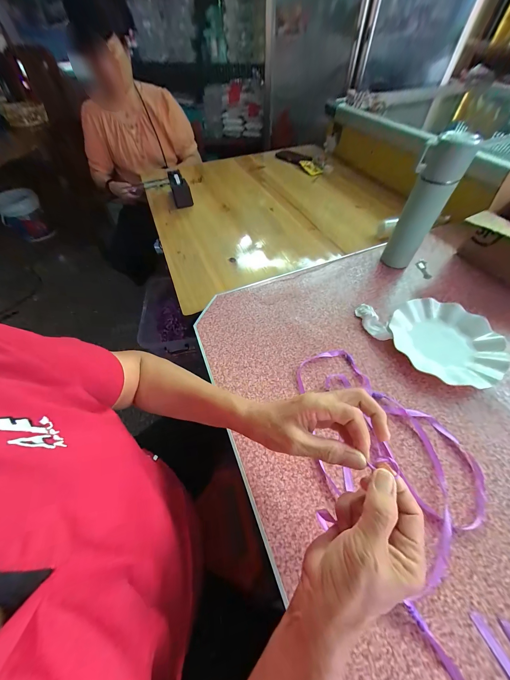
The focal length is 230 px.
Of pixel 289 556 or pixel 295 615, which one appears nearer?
pixel 295 615

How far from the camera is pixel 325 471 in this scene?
1.053 ft

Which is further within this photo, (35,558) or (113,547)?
(113,547)

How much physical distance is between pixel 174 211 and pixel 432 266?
0.813m

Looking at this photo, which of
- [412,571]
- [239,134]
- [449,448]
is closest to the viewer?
[412,571]

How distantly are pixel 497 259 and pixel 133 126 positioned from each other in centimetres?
164.7

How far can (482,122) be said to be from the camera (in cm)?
129.5

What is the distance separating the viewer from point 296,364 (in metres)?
0.420

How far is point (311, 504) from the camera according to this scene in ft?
0.988

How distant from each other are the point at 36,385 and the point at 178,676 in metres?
0.349

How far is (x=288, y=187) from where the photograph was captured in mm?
999

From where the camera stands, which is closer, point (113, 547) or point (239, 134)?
point (113, 547)

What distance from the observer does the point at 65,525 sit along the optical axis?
6.31 inches

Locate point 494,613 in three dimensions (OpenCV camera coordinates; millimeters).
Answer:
(253, 289, 243)

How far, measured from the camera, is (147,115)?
4.183 ft

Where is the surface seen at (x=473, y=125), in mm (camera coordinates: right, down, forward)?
(1243, -1219, 1310)

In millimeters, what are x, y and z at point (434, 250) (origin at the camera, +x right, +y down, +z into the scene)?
(447, -221, 573)

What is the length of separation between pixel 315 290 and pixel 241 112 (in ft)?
5.278

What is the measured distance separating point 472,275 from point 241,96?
67.32 inches

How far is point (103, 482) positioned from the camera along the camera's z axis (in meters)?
0.196

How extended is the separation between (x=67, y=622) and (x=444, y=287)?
712mm

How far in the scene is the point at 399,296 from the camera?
1.632ft

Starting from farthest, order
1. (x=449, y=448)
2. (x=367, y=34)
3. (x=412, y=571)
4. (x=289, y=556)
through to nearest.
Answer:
(x=367, y=34)
(x=449, y=448)
(x=289, y=556)
(x=412, y=571)
